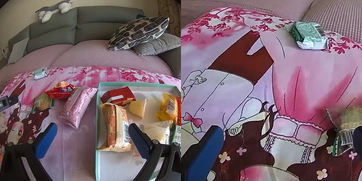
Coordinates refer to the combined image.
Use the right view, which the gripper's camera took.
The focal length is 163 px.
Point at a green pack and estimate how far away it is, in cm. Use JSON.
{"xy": [309, 34], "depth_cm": 26.5}
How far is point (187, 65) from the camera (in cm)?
21.9
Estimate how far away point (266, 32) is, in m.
0.29
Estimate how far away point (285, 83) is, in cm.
21.9
